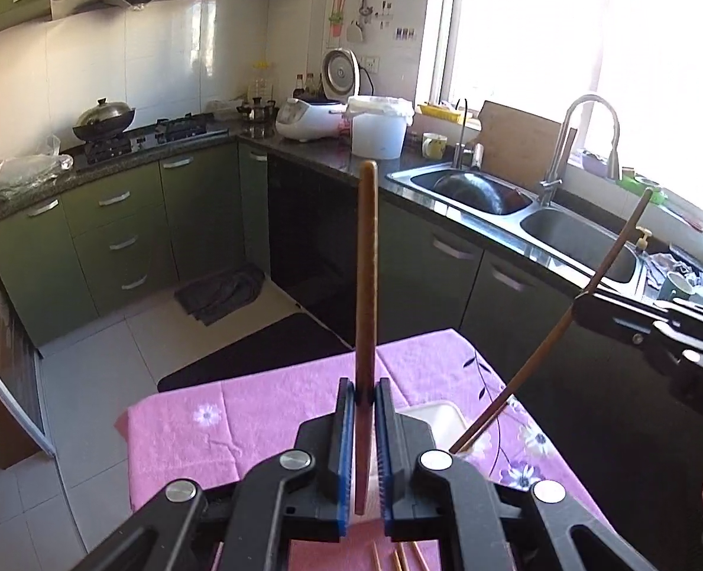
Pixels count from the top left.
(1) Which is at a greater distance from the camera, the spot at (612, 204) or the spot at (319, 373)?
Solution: the spot at (612, 204)
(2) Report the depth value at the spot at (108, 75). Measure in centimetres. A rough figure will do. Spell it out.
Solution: one hundred thirty-five centimetres
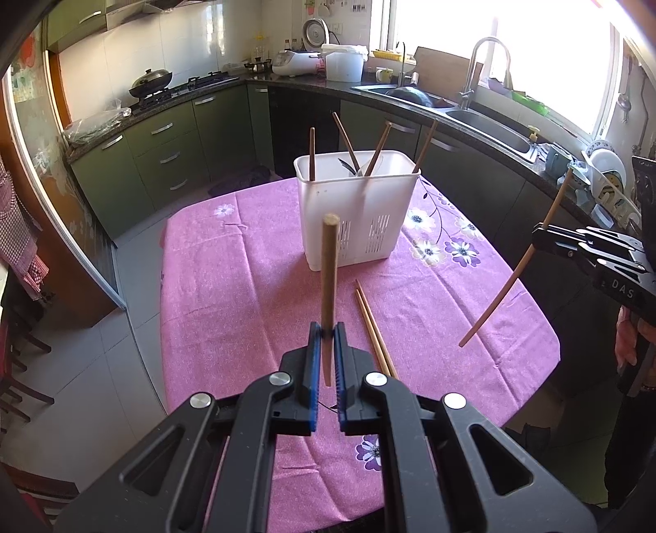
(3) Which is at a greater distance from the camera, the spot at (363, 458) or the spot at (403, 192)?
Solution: the spot at (403, 192)
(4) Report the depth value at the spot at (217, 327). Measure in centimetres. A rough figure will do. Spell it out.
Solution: thirty-one centimetres
